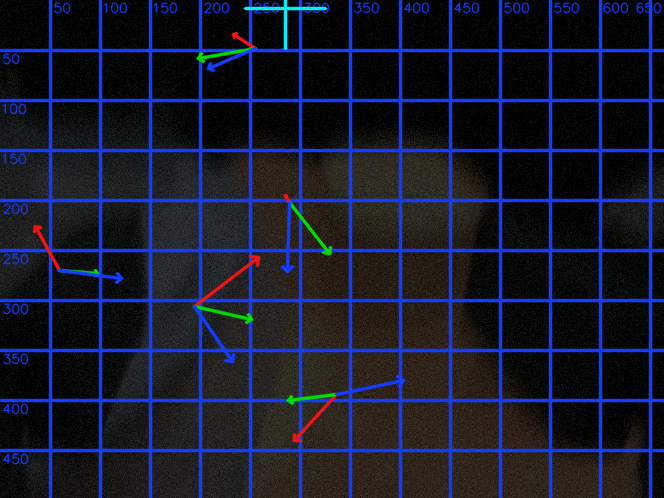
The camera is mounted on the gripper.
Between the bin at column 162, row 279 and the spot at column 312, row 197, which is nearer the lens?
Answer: It looks like the bin at column 162, row 279 is nearer.
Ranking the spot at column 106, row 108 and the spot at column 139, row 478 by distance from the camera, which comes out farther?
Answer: the spot at column 106, row 108
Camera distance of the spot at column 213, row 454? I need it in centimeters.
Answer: 17.8 centimetres, roughly.
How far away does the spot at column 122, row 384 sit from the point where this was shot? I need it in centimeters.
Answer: It's roughly 12.8 centimetres from the lens.
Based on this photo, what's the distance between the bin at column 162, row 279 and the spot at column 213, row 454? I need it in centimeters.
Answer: Straight line: 6.9 centimetres.
